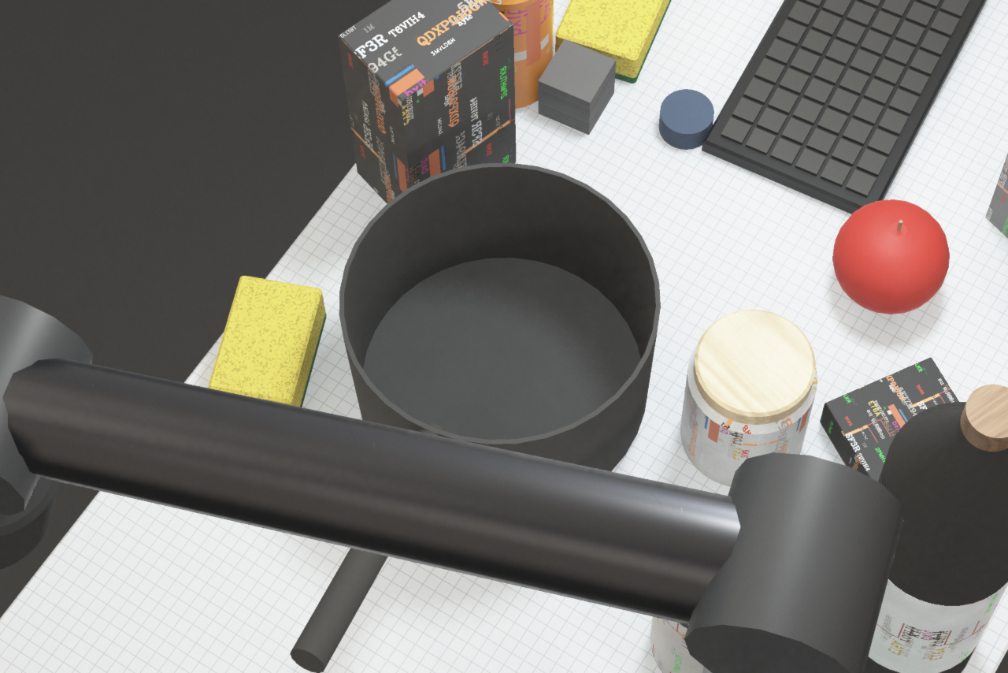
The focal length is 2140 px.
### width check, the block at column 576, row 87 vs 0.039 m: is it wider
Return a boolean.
True

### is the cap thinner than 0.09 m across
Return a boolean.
True

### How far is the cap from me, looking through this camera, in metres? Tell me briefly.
Somewhere near 1.5 m.

